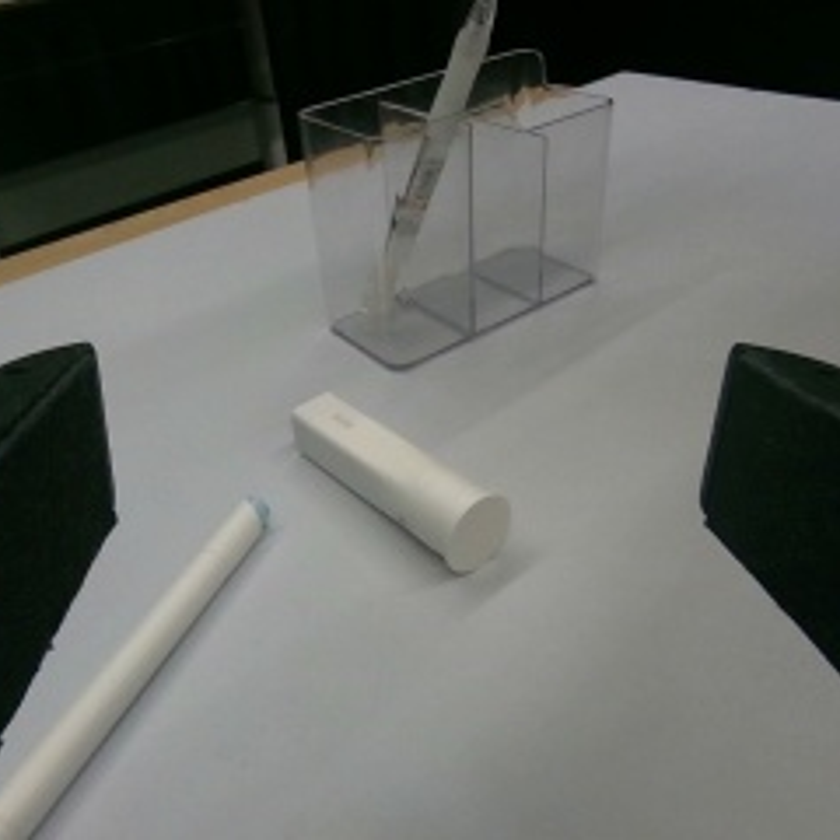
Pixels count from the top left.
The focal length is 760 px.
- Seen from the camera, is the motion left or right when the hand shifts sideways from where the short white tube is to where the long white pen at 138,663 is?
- left
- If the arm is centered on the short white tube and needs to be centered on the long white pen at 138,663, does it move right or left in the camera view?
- left
